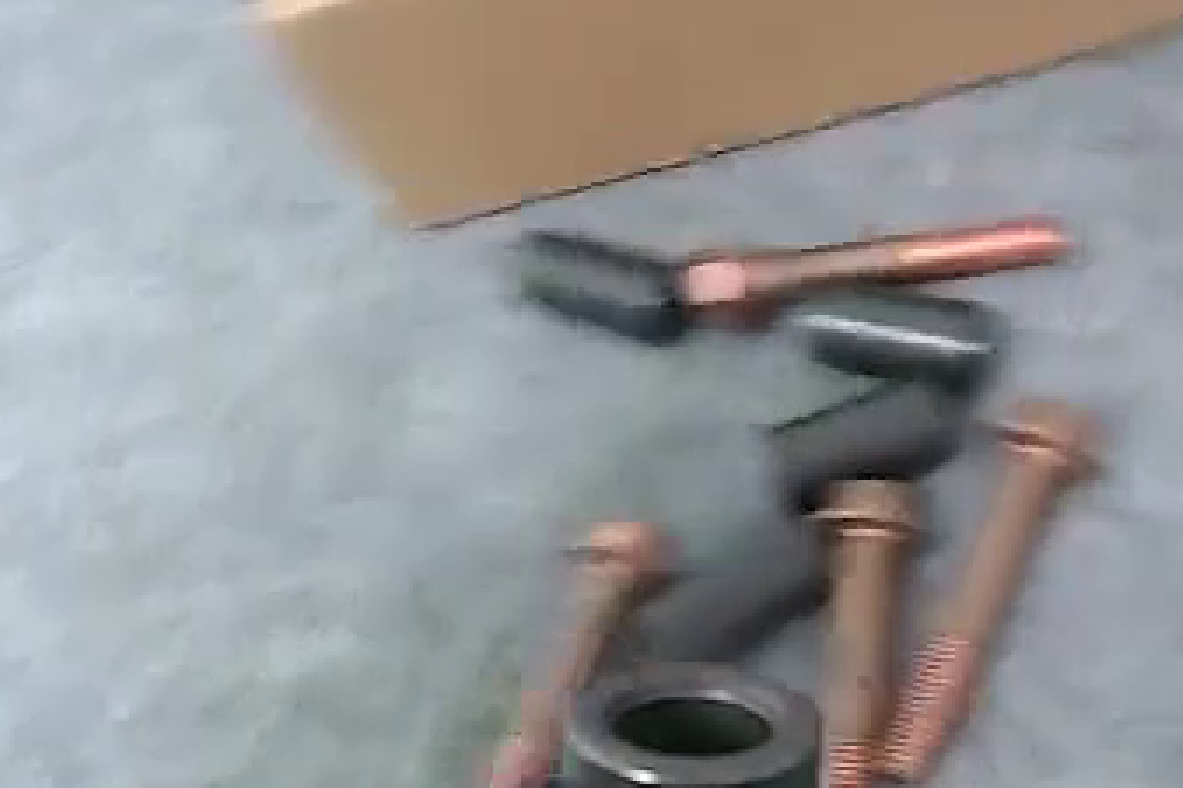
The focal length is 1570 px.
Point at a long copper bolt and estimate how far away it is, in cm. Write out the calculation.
Location: (866, 516)
Edge pixels: (867, 481), (874, 785)
Size in pixels = sqrt((874 - 867)^2 + (785 - 481)^2) = 304 px
Real size ≈ 5.5 cm
Distance from the camera = focal length * real size / size in pixels = 1570 * 5.5 / 304 = 28.4 cm
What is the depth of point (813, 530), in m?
0.29
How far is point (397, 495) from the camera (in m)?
0.33
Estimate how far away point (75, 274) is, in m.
0.38
